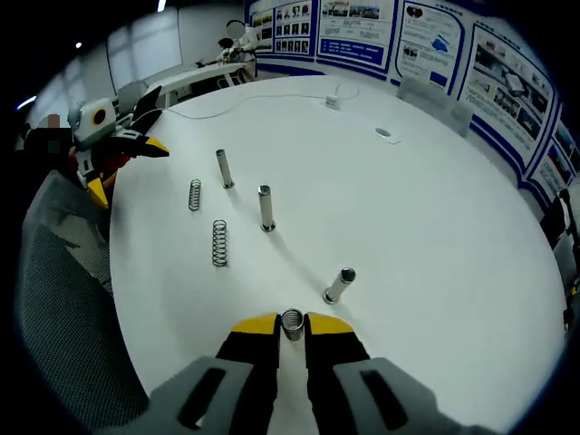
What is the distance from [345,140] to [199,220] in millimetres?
305

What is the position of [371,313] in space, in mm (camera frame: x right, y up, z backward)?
(75, -87, -161)

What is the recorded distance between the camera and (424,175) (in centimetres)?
30.3

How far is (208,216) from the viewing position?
0.22 meters

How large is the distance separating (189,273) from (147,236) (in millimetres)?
94

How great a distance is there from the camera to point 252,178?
10.51 inches

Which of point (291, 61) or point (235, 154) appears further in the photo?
point (291, 61)

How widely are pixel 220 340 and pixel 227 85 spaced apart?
2547 mm

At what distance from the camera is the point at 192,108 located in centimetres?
50.1

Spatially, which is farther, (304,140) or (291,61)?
(291,61)

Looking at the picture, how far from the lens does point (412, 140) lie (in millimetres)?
395

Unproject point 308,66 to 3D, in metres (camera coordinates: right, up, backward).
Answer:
(0.231, 2.508, -2.281)

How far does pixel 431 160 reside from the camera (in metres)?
0.35

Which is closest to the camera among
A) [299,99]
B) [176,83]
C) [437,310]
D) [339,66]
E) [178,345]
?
[178,345]

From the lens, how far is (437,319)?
14.9 centimetres

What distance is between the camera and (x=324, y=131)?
368mm

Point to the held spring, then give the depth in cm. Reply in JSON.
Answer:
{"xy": [290, 323], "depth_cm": 11.6}

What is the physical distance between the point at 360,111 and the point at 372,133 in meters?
0.16
